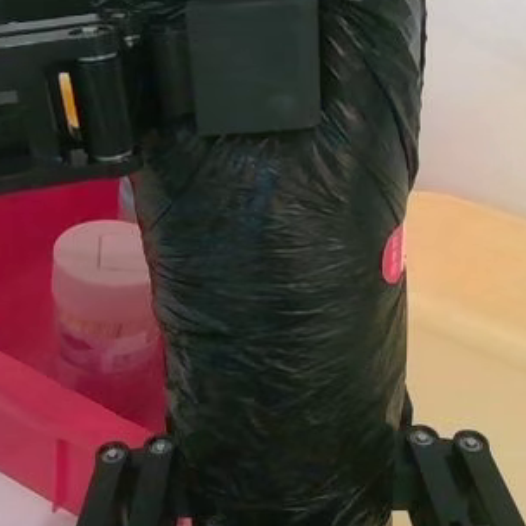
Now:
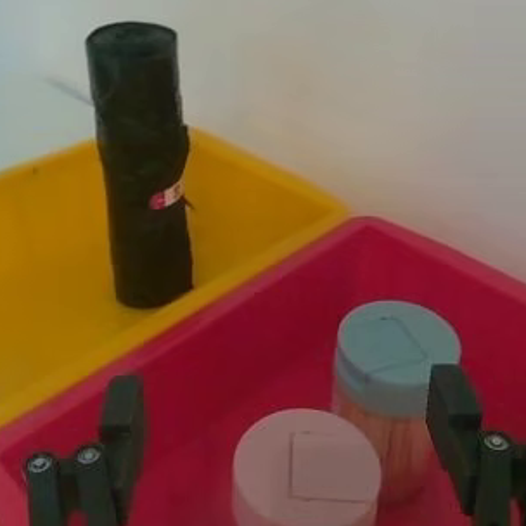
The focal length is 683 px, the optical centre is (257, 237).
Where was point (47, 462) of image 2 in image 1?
on the gripper
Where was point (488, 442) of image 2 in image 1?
on the gripper
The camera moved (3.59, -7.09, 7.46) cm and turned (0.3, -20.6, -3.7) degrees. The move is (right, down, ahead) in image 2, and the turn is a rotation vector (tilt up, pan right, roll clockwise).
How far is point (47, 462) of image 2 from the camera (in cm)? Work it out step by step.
In image 1: it moves with the camera, so can't triangulate
Depth by eye ≈ 14.1 cm
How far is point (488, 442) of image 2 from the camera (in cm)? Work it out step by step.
In image 1: it moves with the camera, so can't triangulate
Depth by eye ≈ 14.7 cm
